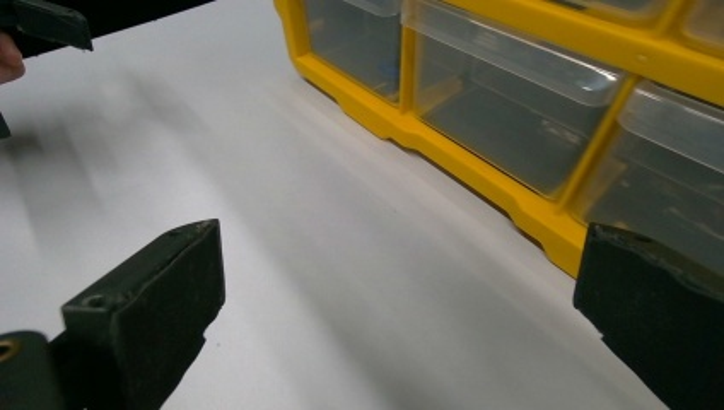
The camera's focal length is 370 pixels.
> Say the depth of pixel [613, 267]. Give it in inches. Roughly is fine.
3 in.
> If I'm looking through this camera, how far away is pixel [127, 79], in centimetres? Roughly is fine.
36 cm.
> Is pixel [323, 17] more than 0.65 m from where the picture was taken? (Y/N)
N.
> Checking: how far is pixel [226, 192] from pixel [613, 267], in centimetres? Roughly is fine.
23 cm.
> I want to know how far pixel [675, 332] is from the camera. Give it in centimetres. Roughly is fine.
7 cm.
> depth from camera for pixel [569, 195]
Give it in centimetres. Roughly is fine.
19 cm.
